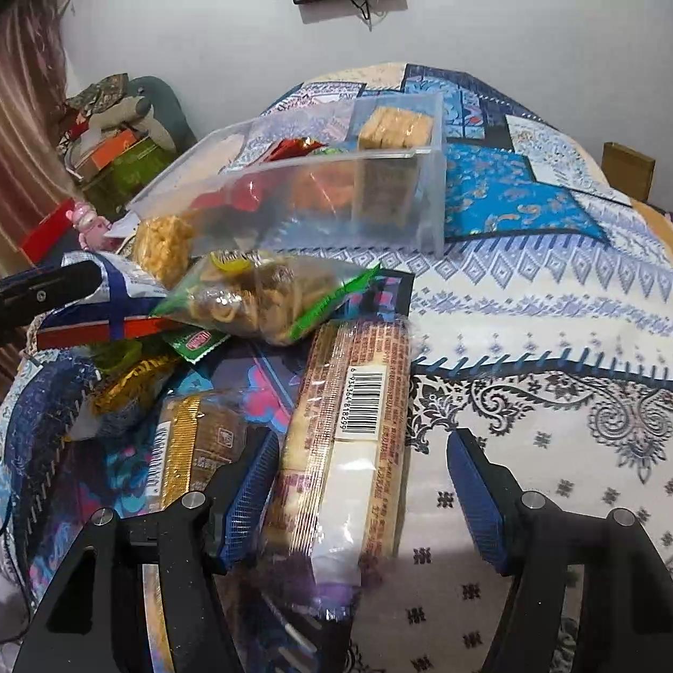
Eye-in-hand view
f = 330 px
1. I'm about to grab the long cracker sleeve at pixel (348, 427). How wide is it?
4.2 centimetres
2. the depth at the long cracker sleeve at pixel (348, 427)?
11.3 centimetres
